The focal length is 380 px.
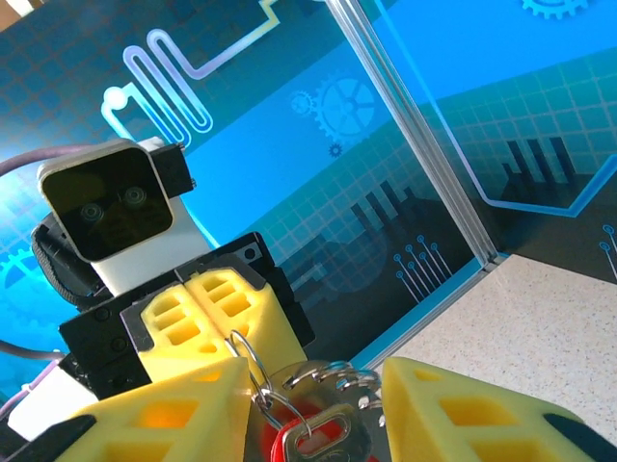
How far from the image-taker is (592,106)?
18.84 inches

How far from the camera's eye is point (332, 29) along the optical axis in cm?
76.6

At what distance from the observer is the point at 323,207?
837mm

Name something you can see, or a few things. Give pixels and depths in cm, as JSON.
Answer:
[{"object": "red key", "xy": [289, 438], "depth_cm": 10.0}]

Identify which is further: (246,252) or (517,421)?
(246,252)

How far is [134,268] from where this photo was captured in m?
0.174

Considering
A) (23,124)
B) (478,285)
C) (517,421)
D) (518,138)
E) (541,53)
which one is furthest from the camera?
(478,285)

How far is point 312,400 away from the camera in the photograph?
0.108 metres

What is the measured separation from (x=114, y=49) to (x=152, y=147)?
653 mm

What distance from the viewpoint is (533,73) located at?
0.519 m

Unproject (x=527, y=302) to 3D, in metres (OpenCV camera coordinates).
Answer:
(0.422, 0.131, 0.724)

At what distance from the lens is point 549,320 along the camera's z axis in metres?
0.663

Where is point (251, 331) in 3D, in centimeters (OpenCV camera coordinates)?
(-1.8, 3.0, 11.9)

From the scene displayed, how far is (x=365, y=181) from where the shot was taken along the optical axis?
849mm

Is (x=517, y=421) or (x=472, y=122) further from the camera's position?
(x=472, y=122)

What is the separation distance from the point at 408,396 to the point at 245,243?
146 millimetres

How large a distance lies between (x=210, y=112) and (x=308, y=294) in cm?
44.1

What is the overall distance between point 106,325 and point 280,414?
98 millimetres
